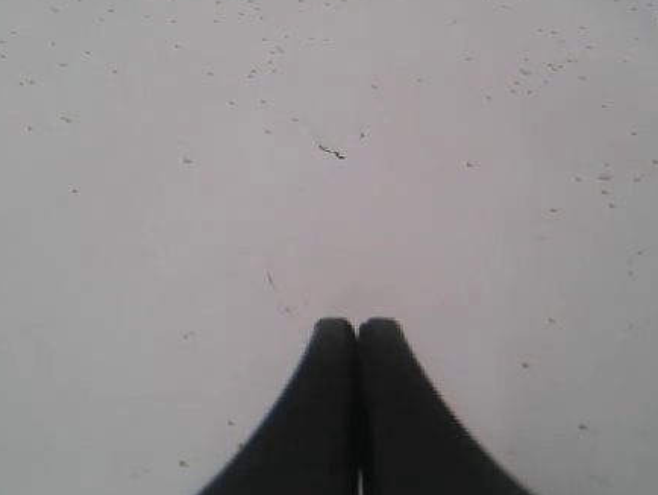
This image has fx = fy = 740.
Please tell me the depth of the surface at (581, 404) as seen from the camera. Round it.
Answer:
24cm.
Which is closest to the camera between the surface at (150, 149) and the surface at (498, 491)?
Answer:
The surface at (498, 491).
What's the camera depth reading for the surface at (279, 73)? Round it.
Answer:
36cm.
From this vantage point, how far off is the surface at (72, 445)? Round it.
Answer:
25cm.
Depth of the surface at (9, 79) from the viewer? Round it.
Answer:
37cm.
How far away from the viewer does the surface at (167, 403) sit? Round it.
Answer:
25cm.
